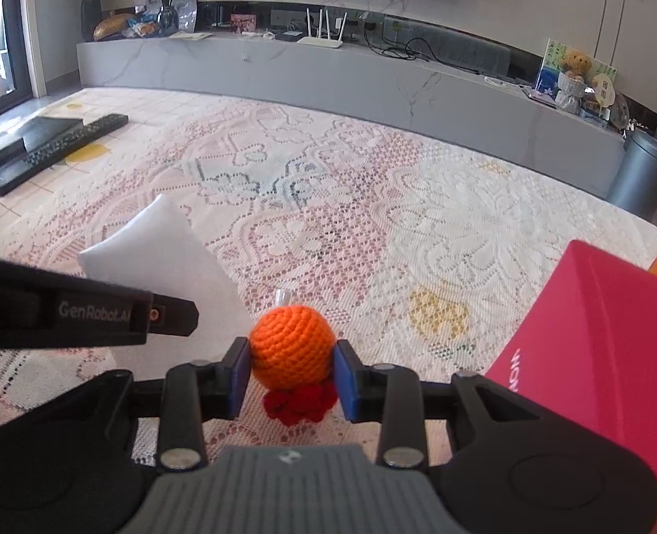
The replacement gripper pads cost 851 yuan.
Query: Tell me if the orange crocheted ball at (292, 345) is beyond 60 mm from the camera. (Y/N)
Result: Y
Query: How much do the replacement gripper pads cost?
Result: The replacement gripper pads cost 851 yuan.
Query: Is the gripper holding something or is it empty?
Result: The gripper is holding a crocheted item between its jaws.
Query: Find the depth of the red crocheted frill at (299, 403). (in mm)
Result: 136 mm
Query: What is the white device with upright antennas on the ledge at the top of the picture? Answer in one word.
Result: Router
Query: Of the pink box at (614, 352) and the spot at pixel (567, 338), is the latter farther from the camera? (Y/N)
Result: Y
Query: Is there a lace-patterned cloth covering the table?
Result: Yes, there is.
